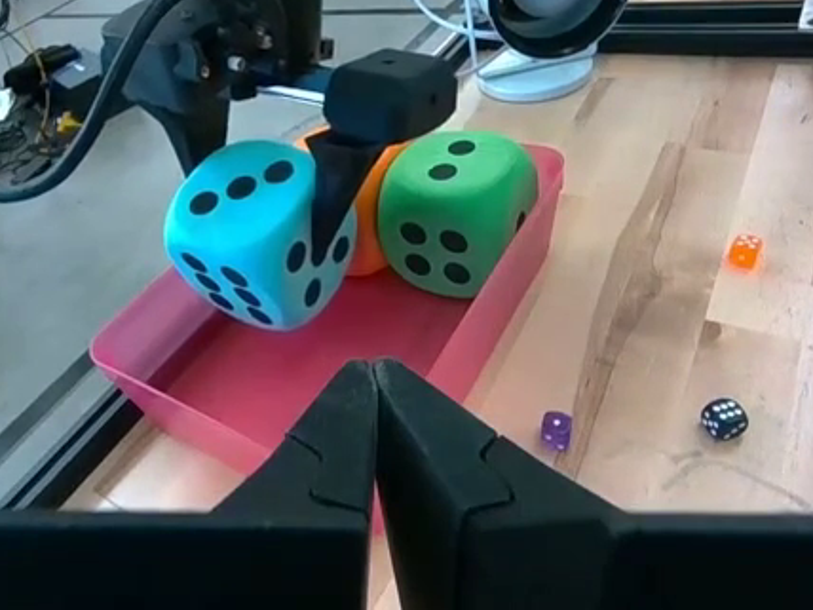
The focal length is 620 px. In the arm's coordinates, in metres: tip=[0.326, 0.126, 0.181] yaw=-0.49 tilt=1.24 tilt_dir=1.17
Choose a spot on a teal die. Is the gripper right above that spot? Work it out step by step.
Teal die: at (238, 223)
Spot straight below the gripper: below the image
Error right in the image: about -0.070 m
Error up in the image: about 0.180 m
Image right, in the arm's axes = (cos(yaw), sin(yaw)) = (cos(-0.49), sin(-0.49)) = (0.882, -0.471)
Image up, in the arm's axes = (-sin(yaw), cos(yaw)) = (0.471, 0.882)
Move = error right * image right + error up * image up = -0.070 * (0.882, -0.471) + 0.180 * (0.471, 0.882) = (0.023, 0.192) m
New position = tip + move = (0.326, 0.126) + (0.023, 0.192) = (0.349, 0.318) m
Length of the move = sqrt(0.023^2 + 0.192^2) = 0.193 m
Lined up (within 0.02 m)? 0.193 >= 0.02, so no
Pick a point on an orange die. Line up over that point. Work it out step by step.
Orange die: at (749, 246)
Spot straight below the gripper: below the image
Error right in the image: about 0.202 m
Error up in the image: about 0.211 m
Image right, in the arm's axes = (cos(yaw), sin(yaw)) = (cos(-0.49), sin(-0.49)) = (0.882, -0.471)
Image up, in the arm's axes = (-sin(yaw), cos(yaw)) = (0.471, 0.882)
Move = error right * image right + error up * image up = 0.202 * (0.882, -0.471) + 0.211 * (0.471, 0.882) = (0.278, 0.091) m
New position = tip + move = (0.326, 0.126) + (0.278, 0.091) = (0.604, 0.217) m
Length of the move = sqrt(0.278^2 + 0.091^2) = 0.293 m
Already lined up (within 0.02 m)? 0.293 >= 0.02, so no
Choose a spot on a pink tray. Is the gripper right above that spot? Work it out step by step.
Pink tray: at (221, 379)
Spot straight below the gripper: below the image
Error right in the image: about -0.120 m
Error up in the image: about 0.185 m
Image right, in the arm's axes = (cos(yaw), sin(yaw)) = (cos(-0.49), sin(-0.49)) = (0.882, -0.471)
Image up, in the arm's axes = (-sin(yaw), cos(yaw)) = (0.471, 0.882)
Move = error right * image right + error up * image up = -0.120 * (0.882, -0.471) + 0.185 * (0.471, 0.882) = (-0.019, 0.220) m
New position = tip + move = (0.326, 0.126) + (-0.019, 0.220) = (0.307, 0.346) m
Length of the move = sqrt((-0.019)^2 + 0.220^2) = 0.221 m
Lined up (within 0.02 m)? 0.221 >= 0.02, so no
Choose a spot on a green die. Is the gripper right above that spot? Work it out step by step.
Green die: at (460, 183)
Spot straight below the gripper: below the image
Error right in the image: about 0.045 m
Error up in the image: about 0.230 m
Image right, in the arm's axes = (cos(yaw), sin(yaw)) = (cos(-0.49), sin(-0.49)) = (0.882, -0.471)
Image up, in the arm's axes = (-sin(yaw), cos(yaw)) = (0.471, 0.882)
Move = error right * image right + error up * image up = 0.045 * (0.882, -0.471) + 0.230 * (0.471, 0.882) = (0.148, 0.182) m
New position = tip + move = (0.326, 0.126) + (0.148, 0.182) = (0.474, 0.308) m
Length of the move = sqrt(0.148^2 + 0.182^2) = 0.235 m
Lined up (within 0.02 m)? 0.235 >= 0.02, so no
